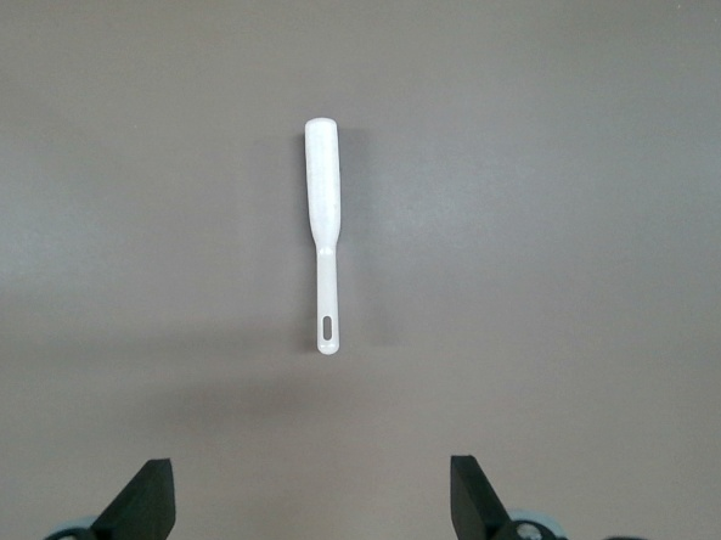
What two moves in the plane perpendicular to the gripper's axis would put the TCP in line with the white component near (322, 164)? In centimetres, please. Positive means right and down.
(-0.9, -16.5)
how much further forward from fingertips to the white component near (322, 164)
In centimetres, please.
40.9
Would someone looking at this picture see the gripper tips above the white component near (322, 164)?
no
